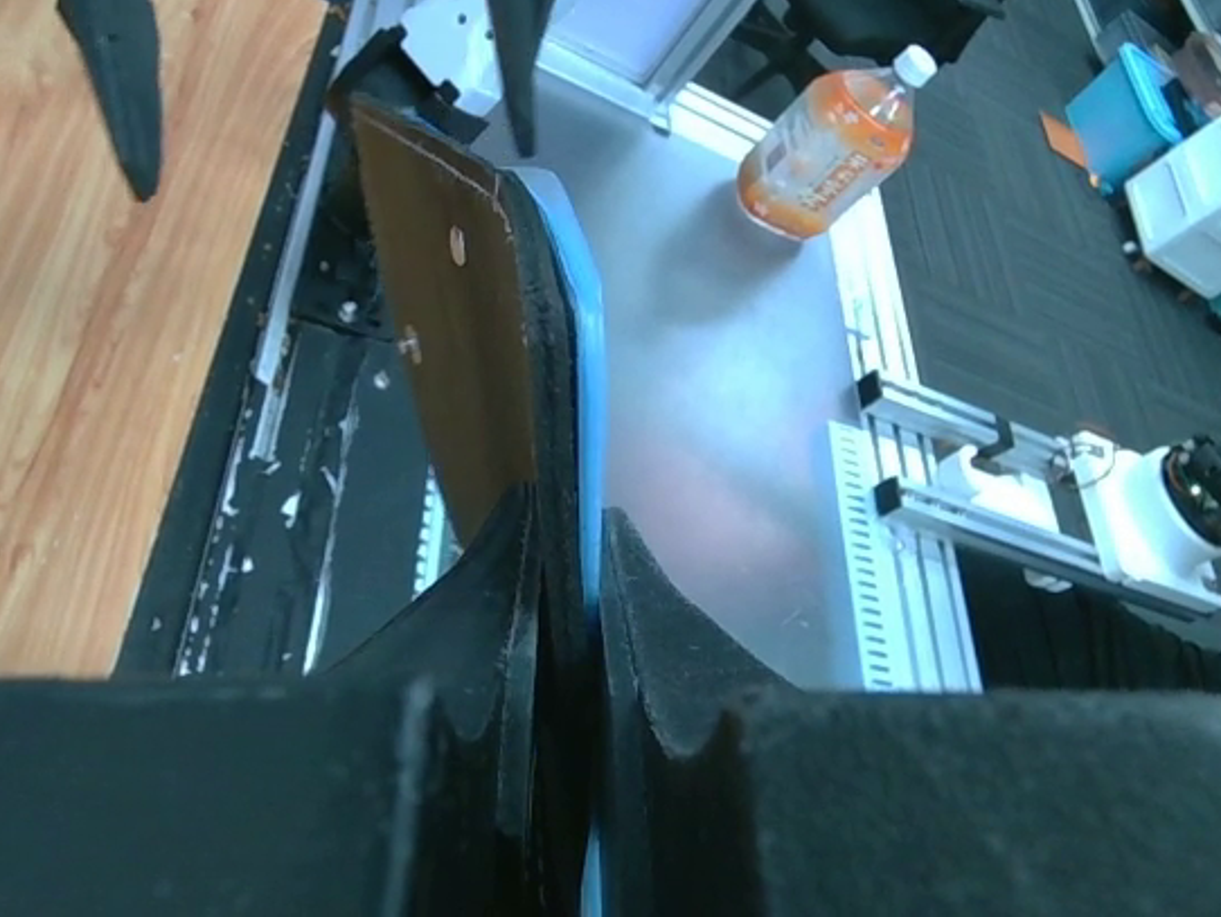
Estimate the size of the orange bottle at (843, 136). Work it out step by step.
Real size ≈ 20.4 cm
Edge pixels: (758, 222), (927, 53)
Apparent size = √((927 − 758)² + (222 − 53)²) = 239 px
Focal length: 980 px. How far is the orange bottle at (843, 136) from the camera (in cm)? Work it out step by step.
Distance from the camera = focal length × real size ÷ apparent size = 980 × 20.4 ÷ 239 = 83.6 cm
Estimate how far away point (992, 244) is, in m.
3.043
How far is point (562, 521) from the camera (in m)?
0.107
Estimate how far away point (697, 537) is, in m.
0.696
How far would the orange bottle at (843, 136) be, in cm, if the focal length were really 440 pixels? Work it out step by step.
Distance from the camera = focal length × real size ÷ apparent size = 440 × 20.4 ÷ 239 = 37.6 cm
